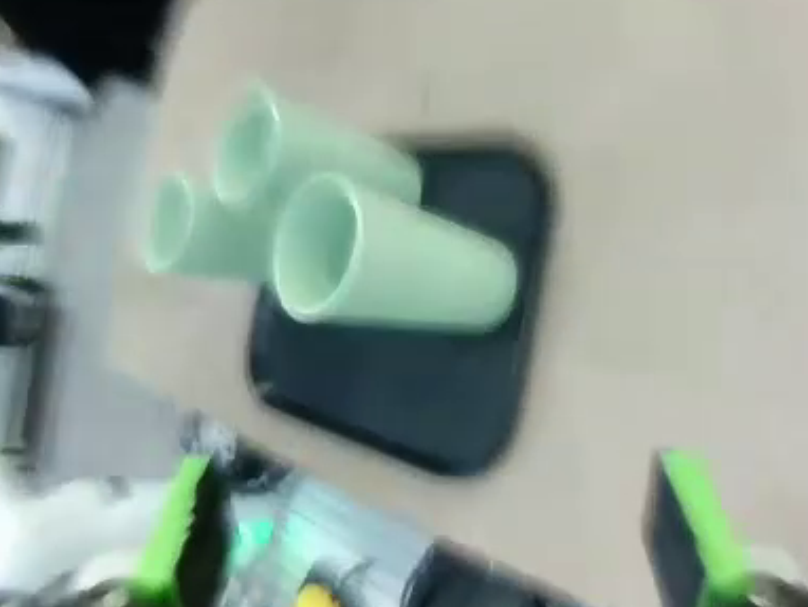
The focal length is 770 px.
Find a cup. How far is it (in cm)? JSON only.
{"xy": [358, 254], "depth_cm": 43.3}
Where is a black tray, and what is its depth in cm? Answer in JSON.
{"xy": [428, 398], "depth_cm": 59.4}
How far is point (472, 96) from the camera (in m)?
0.622
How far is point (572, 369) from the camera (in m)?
0.506
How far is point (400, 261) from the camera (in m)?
0.457
